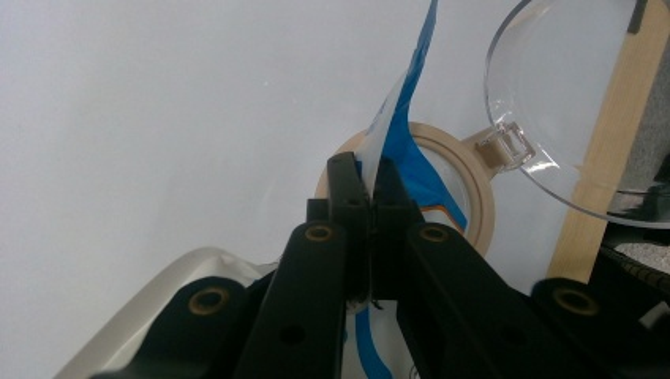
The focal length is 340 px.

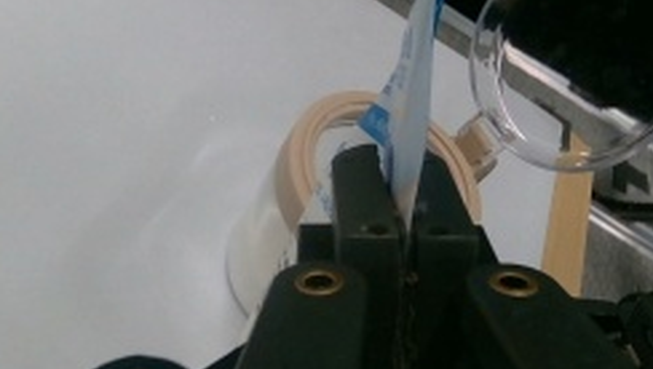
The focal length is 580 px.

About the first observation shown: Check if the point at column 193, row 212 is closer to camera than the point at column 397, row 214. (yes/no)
no
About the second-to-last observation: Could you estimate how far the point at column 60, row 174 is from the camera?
Looking through the camera, the point at column 60, row 174 is about 23.4 cm away.
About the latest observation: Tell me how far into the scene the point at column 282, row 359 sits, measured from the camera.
The point at column 282, row 359 has a depth from the camera of 6.3 cm.
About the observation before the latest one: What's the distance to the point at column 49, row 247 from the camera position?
Measured from the camera, the point at column 49, row 247 is 23.0 cm away.
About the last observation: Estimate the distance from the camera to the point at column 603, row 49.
From where the picture was taken, the point at column 603, row 49 is about 21.0 cm away.
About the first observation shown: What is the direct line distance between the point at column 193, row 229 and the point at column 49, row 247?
The real-world distance between the point at column 193, row 229 and the point at column 49, row 247 is approximately 9.7 cm.
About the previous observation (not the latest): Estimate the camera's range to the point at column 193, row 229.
The camera is separated from the point at column 193, row 229 by 23.5 cm.
